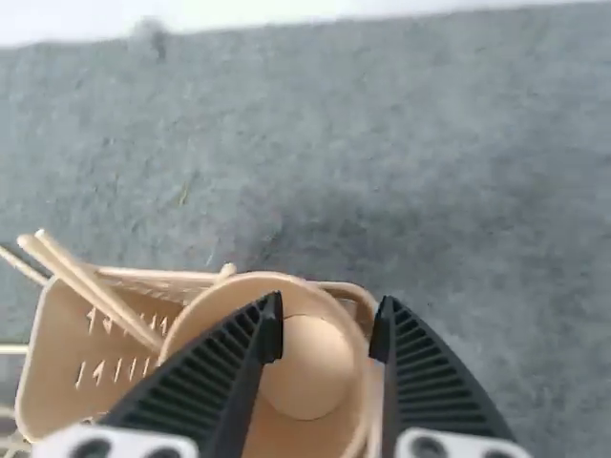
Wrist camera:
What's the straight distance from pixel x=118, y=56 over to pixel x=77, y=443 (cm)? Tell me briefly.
The distance of pixel x=118, y=56 from pixel x=77, y=443 is about 40.2 cm.
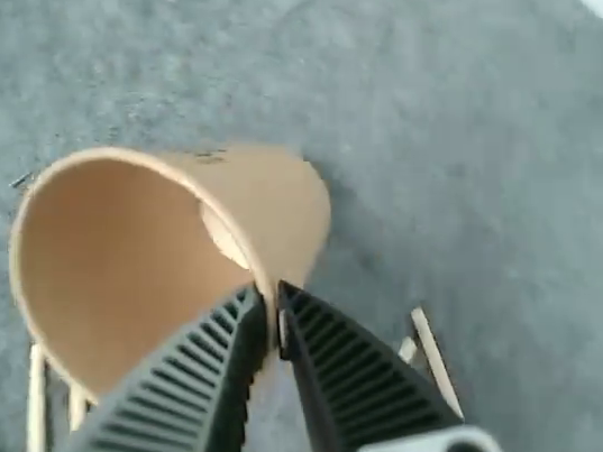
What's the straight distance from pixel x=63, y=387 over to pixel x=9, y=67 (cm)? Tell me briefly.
The distance of pixel x=63, y=387 from pixel x=9, y=67 is about 14.8 cm.
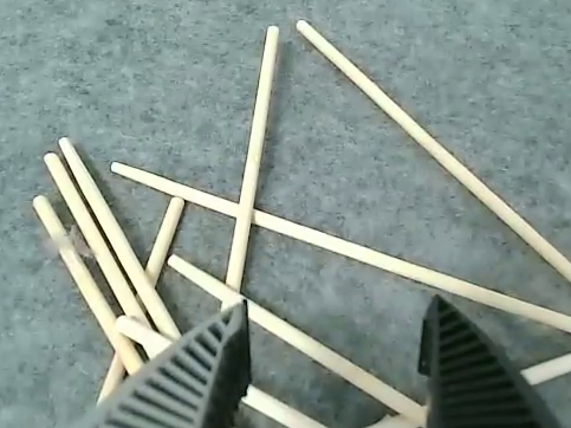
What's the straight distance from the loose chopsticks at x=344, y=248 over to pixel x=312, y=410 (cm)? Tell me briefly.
The distance of the loose chopsticks at x=344, y=248 from pixel x=312, y=410 is about 4.9 cm.
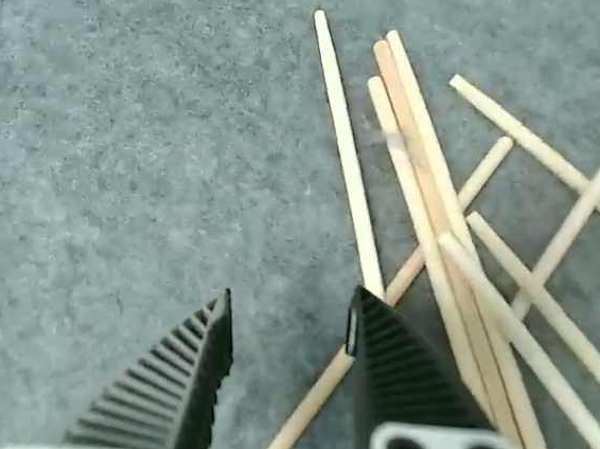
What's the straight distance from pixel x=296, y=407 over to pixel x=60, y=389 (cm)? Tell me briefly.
The distance of pixel x=296, y=407 from pixel x=60, y=389 is about 8.1 cm.
